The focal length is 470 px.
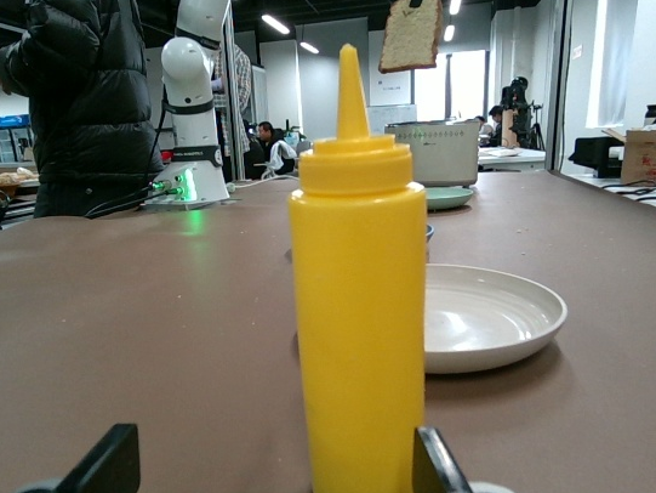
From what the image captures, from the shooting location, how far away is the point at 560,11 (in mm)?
1540

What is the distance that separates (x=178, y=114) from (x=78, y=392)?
0.97m

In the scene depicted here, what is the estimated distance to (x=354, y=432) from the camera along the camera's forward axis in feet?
0.55

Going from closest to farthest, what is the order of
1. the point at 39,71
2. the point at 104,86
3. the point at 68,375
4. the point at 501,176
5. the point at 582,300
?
the point at 68,375 → the point at 582,300 → the point at 39,71 → the point at 104,86 → the point at 501,176

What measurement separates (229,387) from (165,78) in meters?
1.02

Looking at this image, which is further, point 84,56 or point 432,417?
point 84,56

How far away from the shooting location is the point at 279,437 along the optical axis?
9.62 inches

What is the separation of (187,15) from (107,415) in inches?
52.96

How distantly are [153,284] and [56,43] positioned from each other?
3.124ft

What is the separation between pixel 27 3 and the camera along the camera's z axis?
1.15m

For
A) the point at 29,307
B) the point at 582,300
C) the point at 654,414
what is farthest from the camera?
the point at 29,307

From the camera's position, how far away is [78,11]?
3.852ft

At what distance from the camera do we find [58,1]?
114.1 cm

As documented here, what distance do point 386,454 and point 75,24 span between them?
135.2cm

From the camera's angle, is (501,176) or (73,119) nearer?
(73,119)

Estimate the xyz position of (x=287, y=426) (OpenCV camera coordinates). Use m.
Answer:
(-0.022, 0.099, 0.254)

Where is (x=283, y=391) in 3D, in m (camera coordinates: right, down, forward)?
(-0.028, 0.091, 0.291)

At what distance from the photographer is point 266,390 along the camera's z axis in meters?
0.29

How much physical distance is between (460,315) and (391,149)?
271mm

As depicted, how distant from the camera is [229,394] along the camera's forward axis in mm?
290

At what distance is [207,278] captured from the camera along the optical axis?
54.6cm

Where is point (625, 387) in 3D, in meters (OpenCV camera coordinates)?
(0.177, 0.084, 0.280)

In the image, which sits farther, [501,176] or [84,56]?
[501,176]
